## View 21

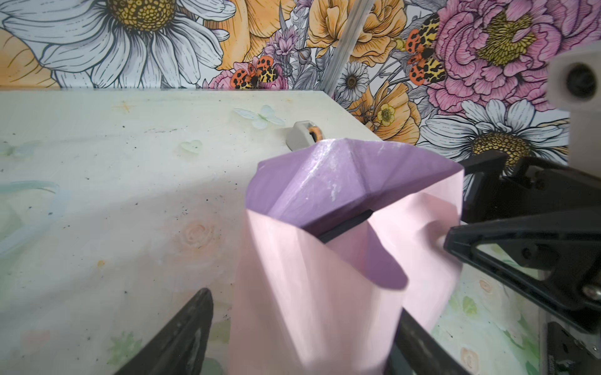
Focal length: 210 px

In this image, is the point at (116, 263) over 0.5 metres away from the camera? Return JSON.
{"result": false}

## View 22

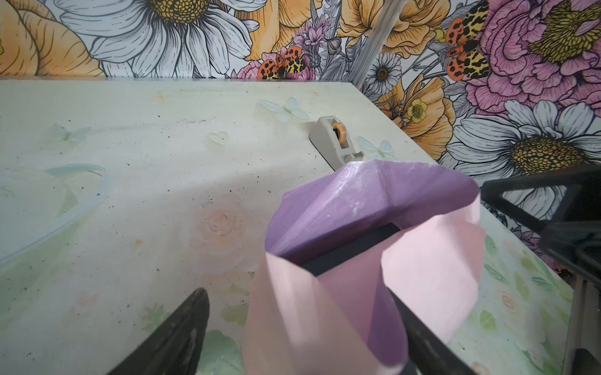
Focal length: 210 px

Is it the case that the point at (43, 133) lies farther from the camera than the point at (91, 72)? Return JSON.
{"result": false}

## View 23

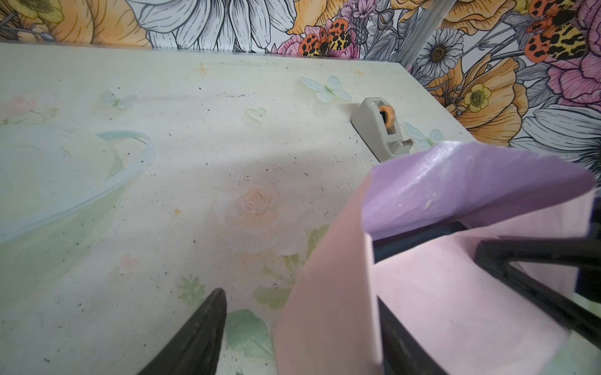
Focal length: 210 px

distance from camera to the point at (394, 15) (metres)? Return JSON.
{"result_m": 0.572}

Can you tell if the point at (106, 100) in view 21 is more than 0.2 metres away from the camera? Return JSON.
{"result": true}

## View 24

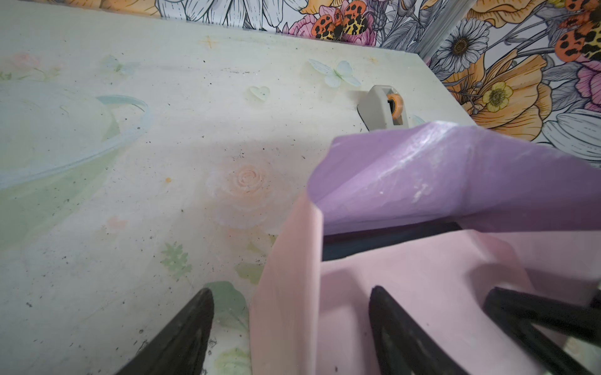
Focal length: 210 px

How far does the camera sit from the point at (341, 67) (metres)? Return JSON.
{"result_m": 0.463}

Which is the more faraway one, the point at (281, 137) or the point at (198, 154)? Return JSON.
{"result": "point at (281, 137)"}

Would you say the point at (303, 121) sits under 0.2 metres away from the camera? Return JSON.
{"result": false}

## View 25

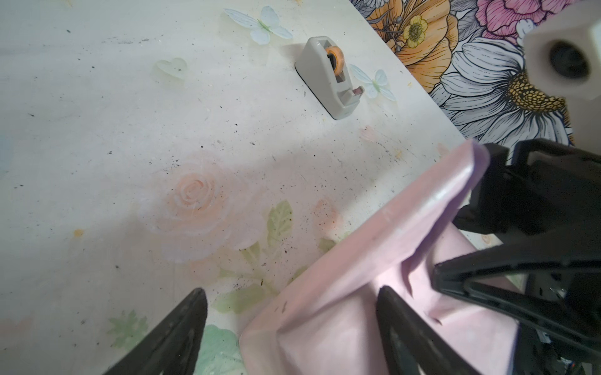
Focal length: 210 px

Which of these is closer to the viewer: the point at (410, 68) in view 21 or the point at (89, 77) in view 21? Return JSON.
{"result": "point at (89, 77) in view 21"}

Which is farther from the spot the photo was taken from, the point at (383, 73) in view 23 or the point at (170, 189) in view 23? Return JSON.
{"result": "point at (383, 73) in view 23"}

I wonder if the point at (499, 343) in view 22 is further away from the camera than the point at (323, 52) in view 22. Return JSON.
{"result": false}

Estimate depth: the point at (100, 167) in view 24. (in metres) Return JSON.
{"result_m": 0.223}

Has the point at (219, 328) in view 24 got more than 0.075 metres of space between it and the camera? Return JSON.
{"result": true}

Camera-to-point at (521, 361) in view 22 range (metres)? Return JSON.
{"result_m": 0.291}

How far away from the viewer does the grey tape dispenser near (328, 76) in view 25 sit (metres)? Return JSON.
{"result_m": 0.317}

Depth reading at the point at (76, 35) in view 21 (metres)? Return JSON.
{"result_m": 0.339}

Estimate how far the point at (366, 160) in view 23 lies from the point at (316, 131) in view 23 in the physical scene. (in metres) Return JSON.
{"result_m": 0.098}

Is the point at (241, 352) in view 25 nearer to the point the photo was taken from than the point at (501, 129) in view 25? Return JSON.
{"result": true}

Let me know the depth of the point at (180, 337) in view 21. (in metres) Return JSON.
{"result_m": 0.067}

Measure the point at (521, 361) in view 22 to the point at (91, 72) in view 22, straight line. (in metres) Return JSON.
{"result_m": 0.810}

